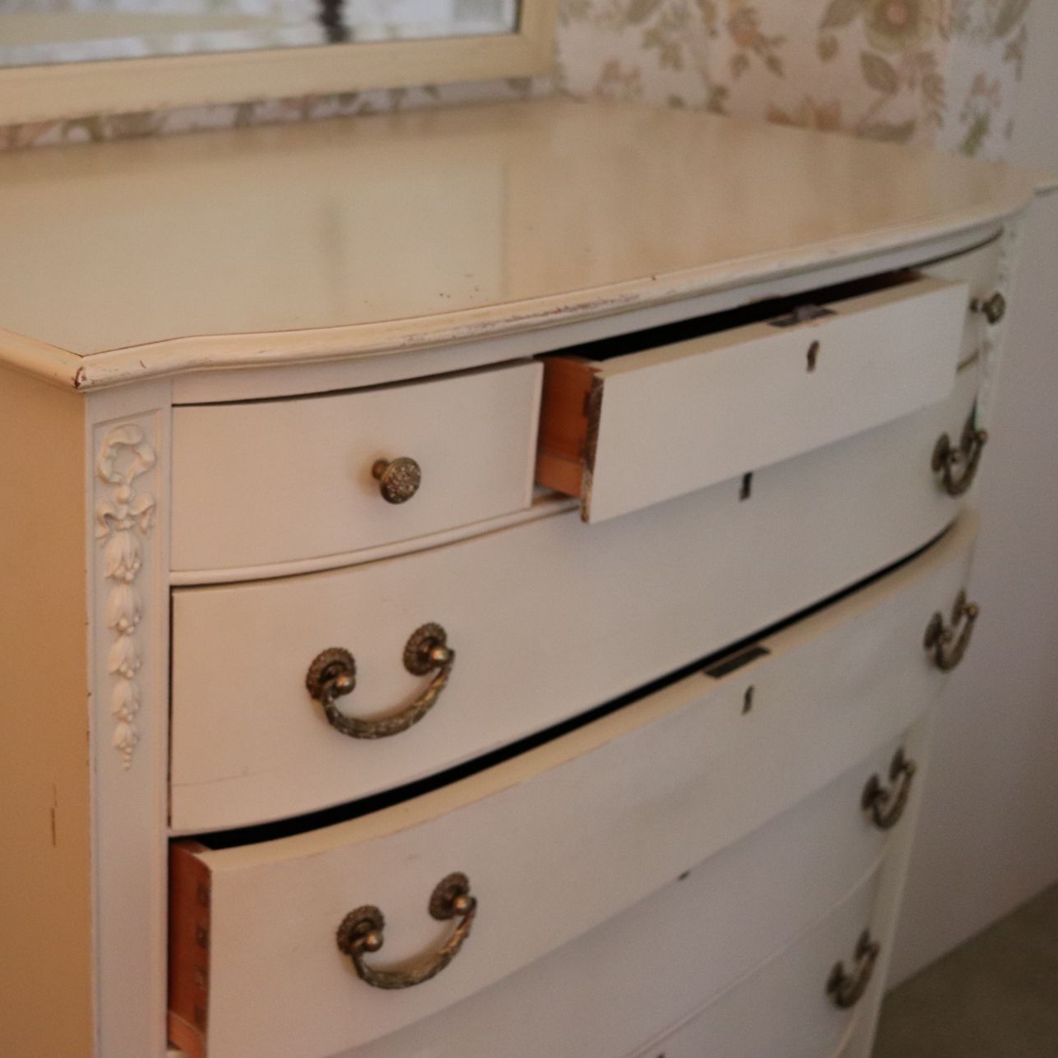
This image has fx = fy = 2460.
Input: Does the ornate brass handle at x=346, y=679 measure less than 0.075 meters from side to side? (yes/no)
Output: no
Input: So how far is the bow front drawer at x=521, y=624 from the dresser top surface at x=331, y=232?
Output: approx. 0.35 meters
Input: Tell me the distance between the camera and the carved wood applique at x=124, y=568.
Output: approx. 1.69 meters
Input: Need the carved wood applique at x=124, y=568's length.
Output: approx. 0.23 meters
